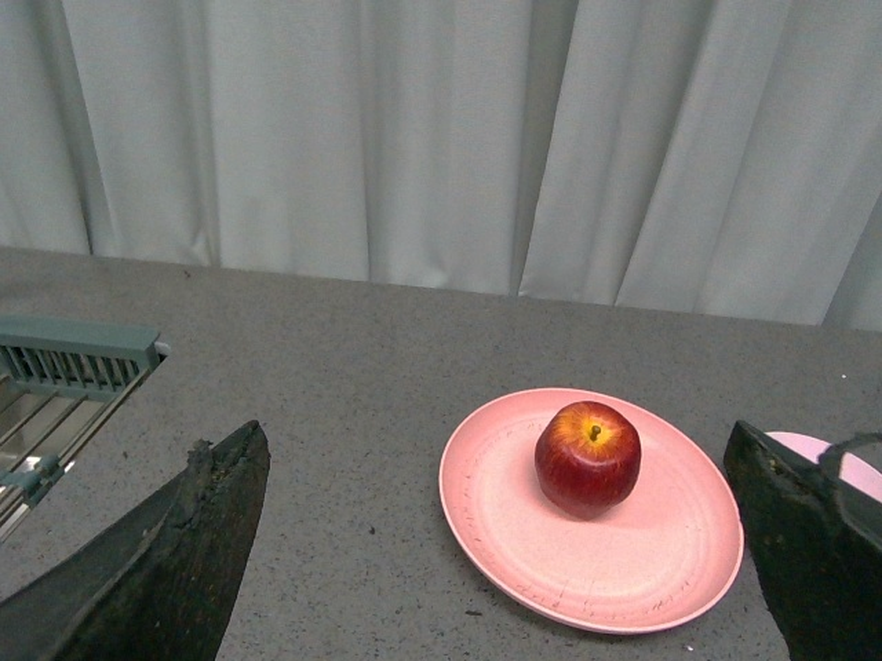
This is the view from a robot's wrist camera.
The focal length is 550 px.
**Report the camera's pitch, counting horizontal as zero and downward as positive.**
About 33°.

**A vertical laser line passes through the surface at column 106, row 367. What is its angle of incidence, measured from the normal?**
About 89°.

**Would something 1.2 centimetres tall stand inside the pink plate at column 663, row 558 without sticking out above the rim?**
Yep.

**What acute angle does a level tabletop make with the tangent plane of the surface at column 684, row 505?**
About 21°.

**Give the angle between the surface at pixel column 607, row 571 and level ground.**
About 3°.

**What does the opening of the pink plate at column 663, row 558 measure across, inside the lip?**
About 21.9 centimetres.

